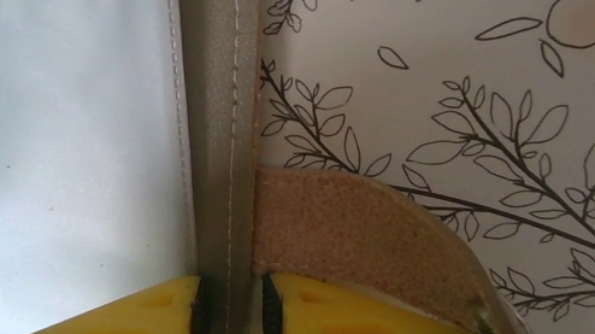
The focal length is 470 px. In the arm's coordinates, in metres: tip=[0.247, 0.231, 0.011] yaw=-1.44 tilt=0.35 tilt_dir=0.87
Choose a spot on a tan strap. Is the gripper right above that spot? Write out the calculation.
Tan strap: at (335, 227)
Where the gripper would land: (235, 294)
Offset right in the picture ~ 0.018 m
Offset up in the picture ~ 0.016 m
Picture right, in the arm's axes = (cos(yaw), sin(yaw)) = (cos(-1.44), sin(-1.44)) = (0.130, -0.991)
Picture up, in the arm's axes = (-sin(yaw), cos(yaw)) = (0.991, 0.130)
Move = offset right * picture right + offset up * picture up = 0.018 * (0.130, -0.991) + 0.016 * (0.991, 0.130) = (0.018, -0.016) m
Target = tip + move = (0.247, 0.231) + (0.018, -0.016) = (0.265, 0.215) m
Length of the move = sqrt(0.018**2 + (-0.016)**2) = 0.024 m
Lined up (within 0.02 m)? 0.024 >= 0.02, so no
